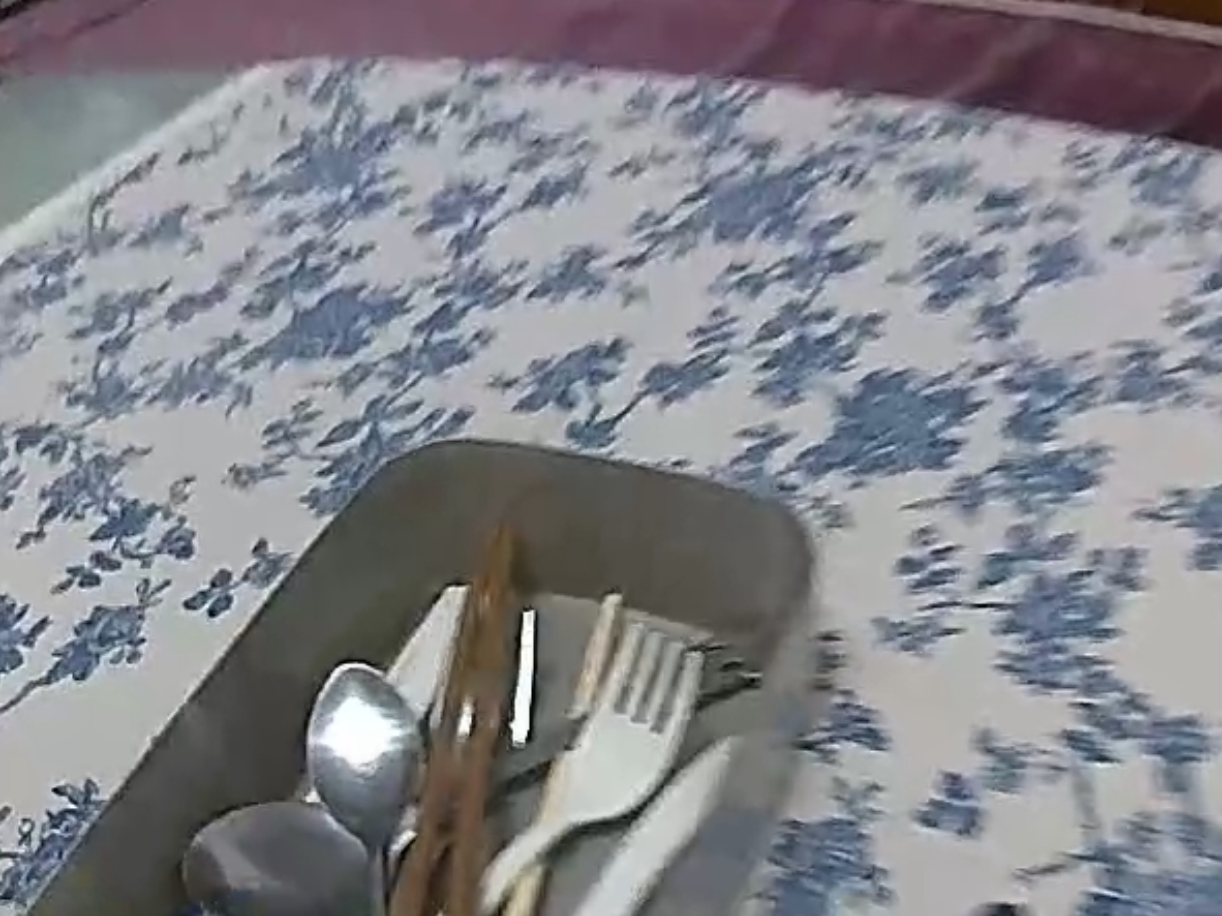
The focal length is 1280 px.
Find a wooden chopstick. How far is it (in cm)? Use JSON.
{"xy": [602, 637], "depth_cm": 34.7}
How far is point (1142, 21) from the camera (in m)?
0.990
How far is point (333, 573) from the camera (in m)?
0.325
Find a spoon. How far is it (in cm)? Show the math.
Pixel: (269, 871)
Endpoints: (182, 871), (371, 871)
Apparent span = 371 - 182 = 189 px
Physical span ≈ 4.4 cm
Depth = focal length * physical span / apparent span = 1280 * 4.4 / 189 = 29.8 cm
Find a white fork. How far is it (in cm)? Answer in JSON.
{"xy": [615, 768], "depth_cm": 30.2}
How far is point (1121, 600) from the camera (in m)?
0.345
